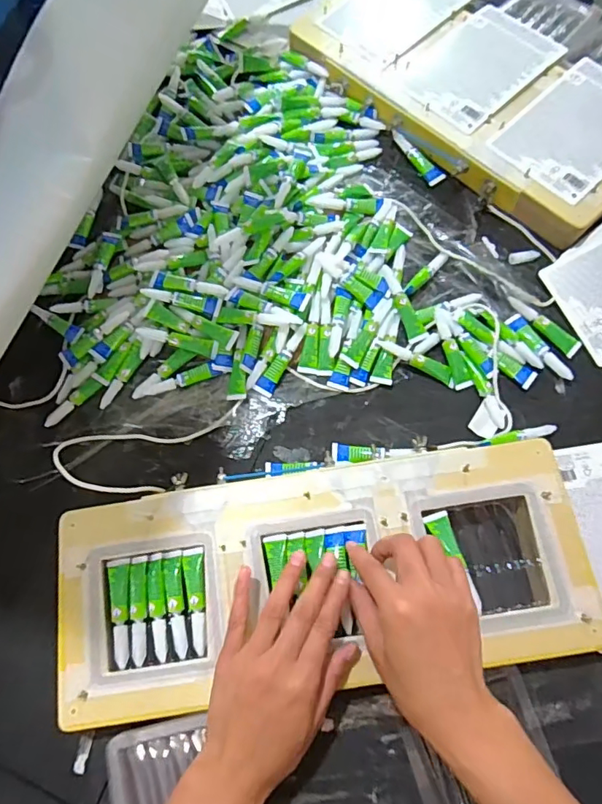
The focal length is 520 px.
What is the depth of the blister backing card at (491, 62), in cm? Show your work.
Edges: (423, 110), (524, 24)
Actual size: about 15.0 cm
Size in pixels = sqrt((524 - 423)^2 + (110 - 24)^2) = 133 px
Distance = focal length * actual size / size in pixels = 520 * 15.0 / 133 = 58.6 cm
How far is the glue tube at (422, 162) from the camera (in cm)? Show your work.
Edges: (391, 133), (445, 180)
Actual size: about 8.2 cm
Size in pixels = sqrt((445 - 391)^2 + (180 - 133)^2) = 72 px
Distance = focal length * actual size / size in pixels = 520 * 8.2 / 72 = 59.2 cm
